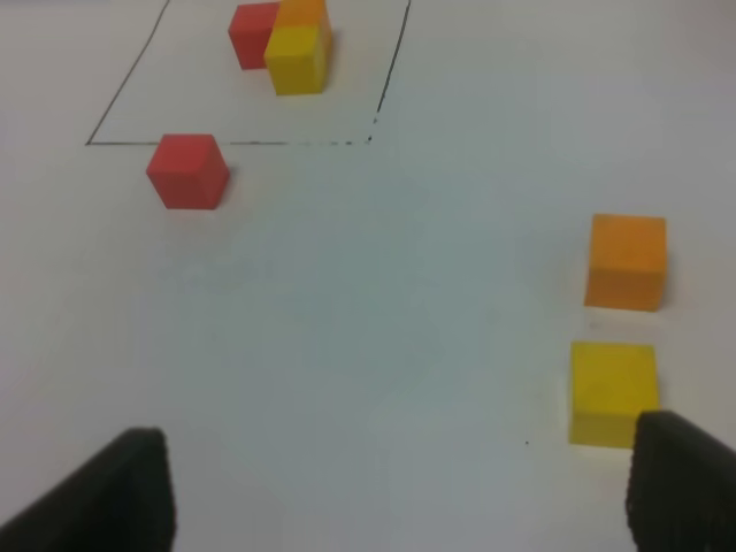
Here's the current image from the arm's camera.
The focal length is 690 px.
more remote of the surface at (246, 322) and the surface at (698, 407) ... The surface at (246, 322)
distance camera to the surface at (368, 70) ... 60 cm
the surface at (136, 263) z-depth ... 50 cm
3D dist the surface at (698, 407) to the surface at (246, 322) ... 27 cm
dist the surface at (155, 207) to the surface at (136, 263) ... 6 cm
